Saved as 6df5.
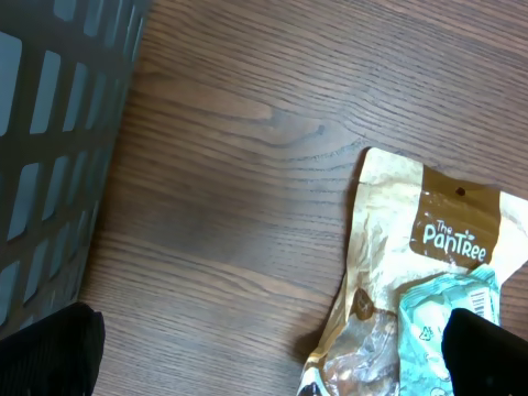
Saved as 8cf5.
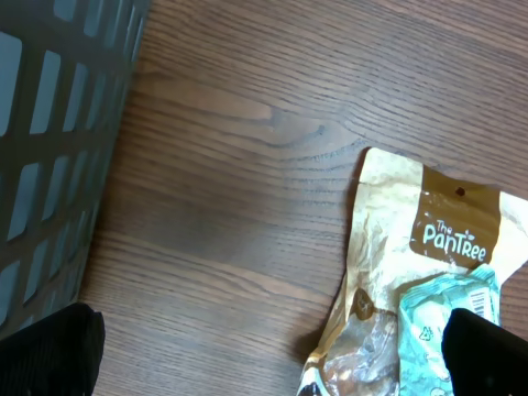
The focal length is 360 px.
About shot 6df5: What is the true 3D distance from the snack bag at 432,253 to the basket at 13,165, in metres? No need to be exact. That's roughly 0.24 meters.
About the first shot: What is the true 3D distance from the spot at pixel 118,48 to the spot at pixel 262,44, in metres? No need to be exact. Roughly 0.09 meters in a straight line.
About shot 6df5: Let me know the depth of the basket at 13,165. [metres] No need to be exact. About 0.12 meters.
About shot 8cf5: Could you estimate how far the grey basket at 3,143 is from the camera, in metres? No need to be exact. 0.11 meters, roughly.
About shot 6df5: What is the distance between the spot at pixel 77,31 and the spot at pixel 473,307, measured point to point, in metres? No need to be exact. The distance is about 0.27 meters.
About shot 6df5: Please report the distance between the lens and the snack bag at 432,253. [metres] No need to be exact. Close to 0.25 meters.
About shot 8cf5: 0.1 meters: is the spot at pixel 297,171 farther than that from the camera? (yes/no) Yes
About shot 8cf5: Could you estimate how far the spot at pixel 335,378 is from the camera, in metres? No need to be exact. The spot at pixel 335,378 sits about 0.26 meters away.
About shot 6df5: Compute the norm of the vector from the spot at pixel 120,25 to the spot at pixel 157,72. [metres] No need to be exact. Looks like 0.05 meters.
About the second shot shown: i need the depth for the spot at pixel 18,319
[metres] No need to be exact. It's roughly 0.16 meters from the lens.
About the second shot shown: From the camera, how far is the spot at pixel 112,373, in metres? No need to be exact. 0.29 meters.
